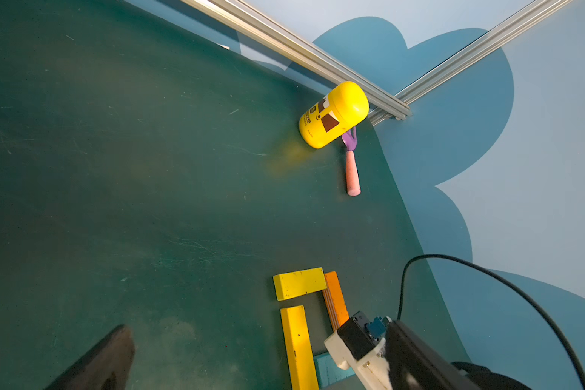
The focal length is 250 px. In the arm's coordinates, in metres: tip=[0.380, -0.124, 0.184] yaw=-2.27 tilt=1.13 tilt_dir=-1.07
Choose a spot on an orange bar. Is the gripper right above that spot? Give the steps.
Orange bar: at (332, 293)
Spot straight below the gripper: (134, 331)
Error right in the picture ≈ 0.253 m
Error up in the picture ≈ 0.048 m
Picture right, in the arm's axes = (cos(yaw), sin(yaw)) = (cos(-2.27), sin(-2.27)) = (-0.644, -0.765)
Picture up, in the arm's axes = (-sin(yaw), cos(yaw)) = (0.765, -0.644)
Move = error right × picture right + error up × picture up = 0.253 × (-0.644, -0.765) + 0.048 × (0.765, -0.644) = (-0.126, -0.224) m
Goal = tip + move = (0.380, -0.124) + (-0.126, -0.224) = (0.254, -0.348) m
Distance to move = √((-0.126)² + (-0.224)²) = 0.257 m
Lined up (within 0.02 m)? 0.257 ≥ 0.02, so no
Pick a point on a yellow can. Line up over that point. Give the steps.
Yellow can: at (340, 110)
Spot straight below the gripper: (134, 331)
Error right in the picture ≈ 0.226 m
Error up in the picture ≈ 0.297 m
Picture right, in the arm's axes = (cos(yaw), sin(yaw)) = (cos(-2.27), sin(-2.27)) = (-0.644, -0.765)
Picture up, in the arm's axes = (-sin(yaw), cos(yaw)) = (0.765, -0.644)
Move = error right × picture right + error up × picture up = 0.226 × (-0.644, -0.765) + 0.297 × (0.765, -0.644) = (0.082, -0.364) m
Goal = tip + move = (0.380, -0.124) + (0.082, -0.364) = (0.462, -0.488) m
Distance to move = √(0.082² + (-0.364)²) = 0.373 m
Lined up to begin with (within 0.02 m)? 0.373 ≥ 0.02, so no
